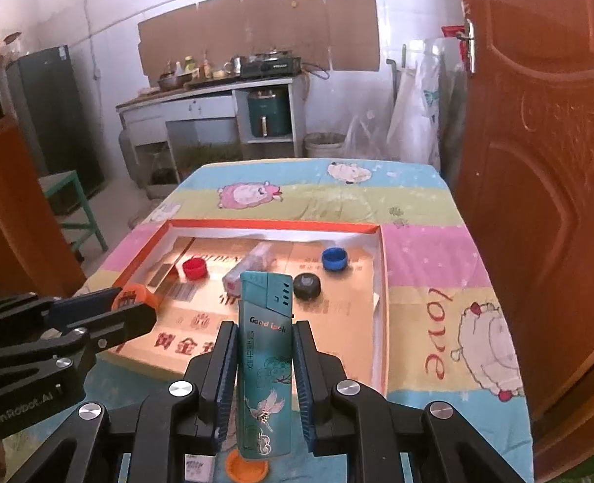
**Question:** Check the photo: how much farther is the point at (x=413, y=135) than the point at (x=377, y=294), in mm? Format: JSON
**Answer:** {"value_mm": 984}

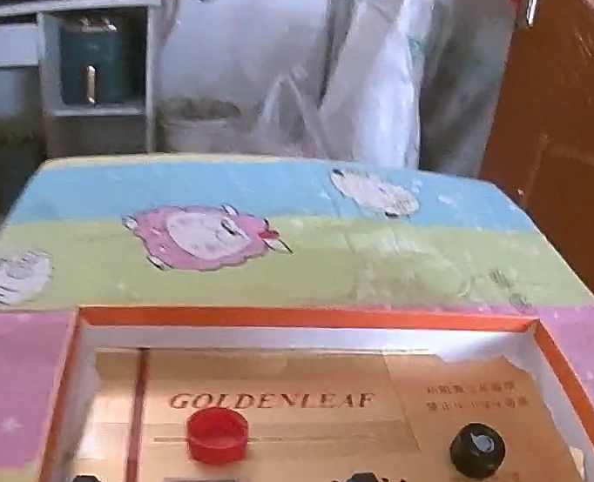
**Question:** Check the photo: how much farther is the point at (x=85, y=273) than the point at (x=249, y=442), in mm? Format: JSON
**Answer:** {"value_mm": 115}

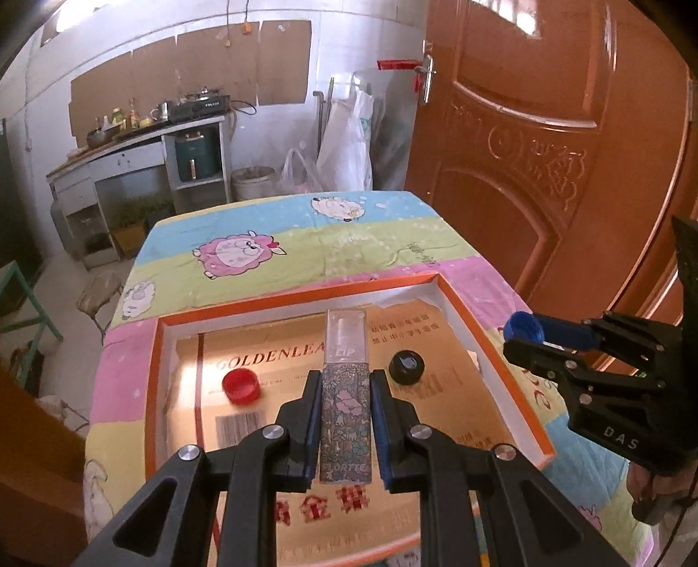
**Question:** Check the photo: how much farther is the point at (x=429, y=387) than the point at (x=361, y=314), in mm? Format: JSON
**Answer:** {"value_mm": 90}

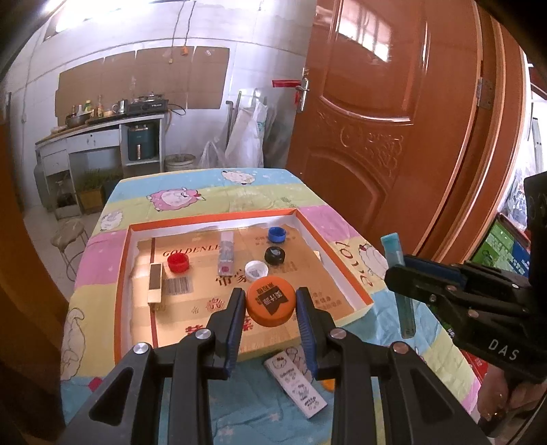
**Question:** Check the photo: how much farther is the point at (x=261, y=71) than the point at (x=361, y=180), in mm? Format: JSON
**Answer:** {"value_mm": 910}

